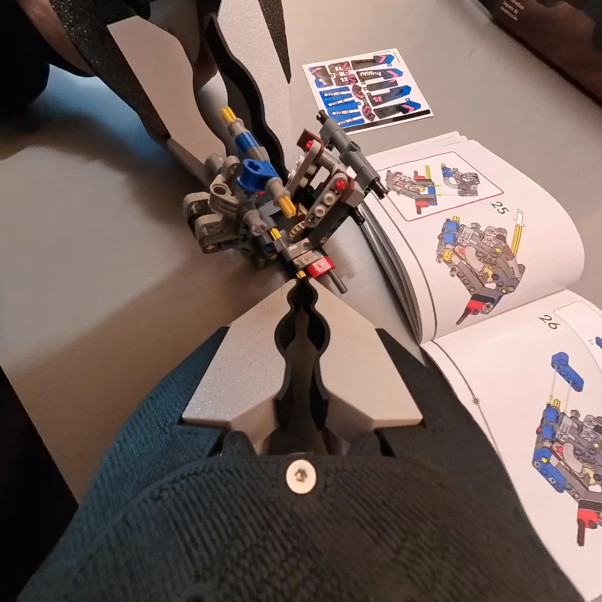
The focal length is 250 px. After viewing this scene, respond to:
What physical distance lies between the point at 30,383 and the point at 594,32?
43.9 cm

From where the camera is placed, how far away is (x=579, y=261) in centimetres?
14.6

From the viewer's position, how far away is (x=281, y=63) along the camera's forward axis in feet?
0.431

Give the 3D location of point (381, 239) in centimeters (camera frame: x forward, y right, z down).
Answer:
(15.4, 4.9, -3.8)

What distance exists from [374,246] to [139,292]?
149 mm

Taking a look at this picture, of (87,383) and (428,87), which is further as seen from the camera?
(428,87)

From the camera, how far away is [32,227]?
16.3 cm

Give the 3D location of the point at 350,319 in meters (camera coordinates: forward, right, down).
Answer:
(0.098, 0.019, 0.007)

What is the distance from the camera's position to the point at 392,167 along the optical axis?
0.177 m

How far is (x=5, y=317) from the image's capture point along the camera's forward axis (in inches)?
5.80

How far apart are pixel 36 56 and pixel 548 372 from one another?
357 mm

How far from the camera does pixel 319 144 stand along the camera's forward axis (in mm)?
119

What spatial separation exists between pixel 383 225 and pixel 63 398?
203 mm

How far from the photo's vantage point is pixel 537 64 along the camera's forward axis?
215mm

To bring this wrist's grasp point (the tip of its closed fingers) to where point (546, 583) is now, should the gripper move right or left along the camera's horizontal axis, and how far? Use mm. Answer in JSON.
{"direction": "right", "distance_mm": 39}

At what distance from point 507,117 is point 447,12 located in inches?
5.03

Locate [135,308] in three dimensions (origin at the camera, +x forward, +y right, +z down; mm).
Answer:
(151, -99, 4)

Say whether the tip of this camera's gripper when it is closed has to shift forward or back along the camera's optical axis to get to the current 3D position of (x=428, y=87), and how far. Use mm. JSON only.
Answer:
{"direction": "forward", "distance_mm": 54}

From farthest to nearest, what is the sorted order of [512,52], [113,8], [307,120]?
[512,52]
[307,120]
[113,8]

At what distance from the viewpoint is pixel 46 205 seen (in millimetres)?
168

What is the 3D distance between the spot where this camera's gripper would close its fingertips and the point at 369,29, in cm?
24.4

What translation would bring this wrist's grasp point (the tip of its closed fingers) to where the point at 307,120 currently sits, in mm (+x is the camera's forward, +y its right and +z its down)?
(41, 5, -124)

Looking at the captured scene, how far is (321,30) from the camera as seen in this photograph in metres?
0.222

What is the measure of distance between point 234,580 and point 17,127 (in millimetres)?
298

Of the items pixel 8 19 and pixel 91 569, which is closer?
pixel 91 569

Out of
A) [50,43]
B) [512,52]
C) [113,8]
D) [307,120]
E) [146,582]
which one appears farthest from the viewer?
[512,52]

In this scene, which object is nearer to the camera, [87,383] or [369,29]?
[87,383]
